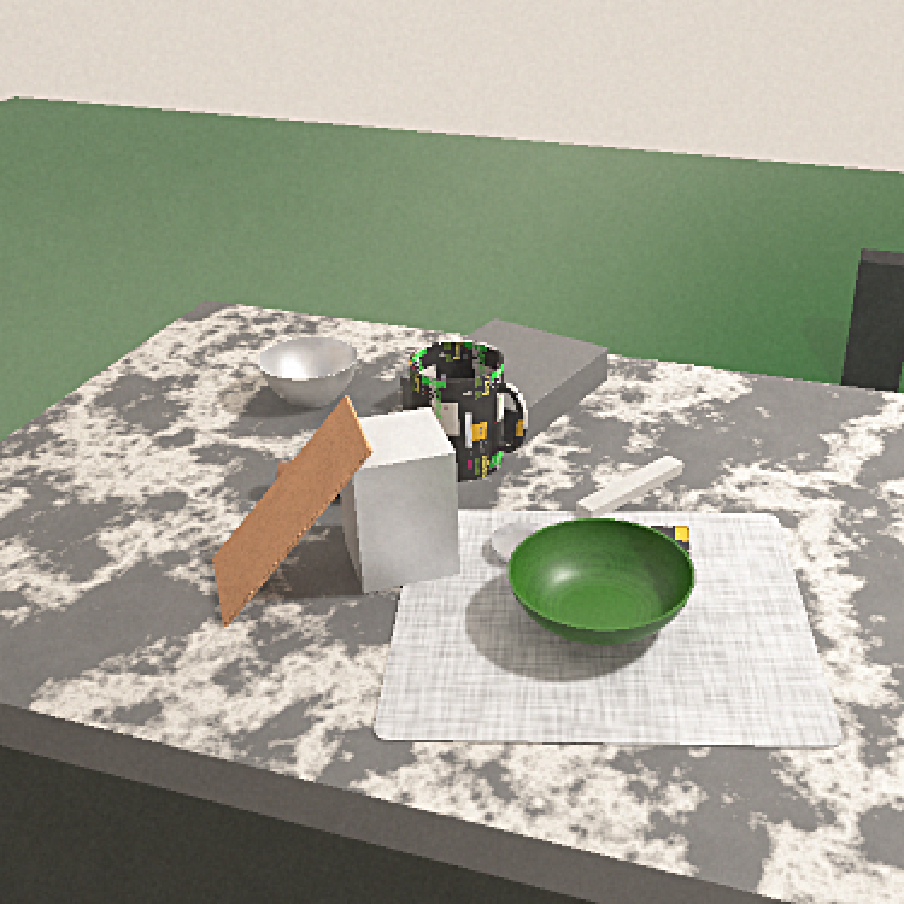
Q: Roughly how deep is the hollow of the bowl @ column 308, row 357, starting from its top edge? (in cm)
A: 4.6
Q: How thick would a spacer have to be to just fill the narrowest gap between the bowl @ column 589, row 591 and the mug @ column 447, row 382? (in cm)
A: 16.5
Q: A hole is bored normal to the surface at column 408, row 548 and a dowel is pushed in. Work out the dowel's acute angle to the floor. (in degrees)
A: 0
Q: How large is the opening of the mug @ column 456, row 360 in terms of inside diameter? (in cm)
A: 9.3
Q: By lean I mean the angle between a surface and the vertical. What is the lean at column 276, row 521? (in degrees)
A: 43
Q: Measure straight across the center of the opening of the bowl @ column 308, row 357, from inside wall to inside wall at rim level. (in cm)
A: 11.5
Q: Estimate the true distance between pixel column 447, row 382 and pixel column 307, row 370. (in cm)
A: 31.7
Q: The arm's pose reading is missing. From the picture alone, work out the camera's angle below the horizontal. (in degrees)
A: 30
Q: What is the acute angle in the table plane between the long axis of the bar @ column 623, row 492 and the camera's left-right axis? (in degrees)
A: 39
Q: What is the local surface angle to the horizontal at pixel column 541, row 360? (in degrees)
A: 0
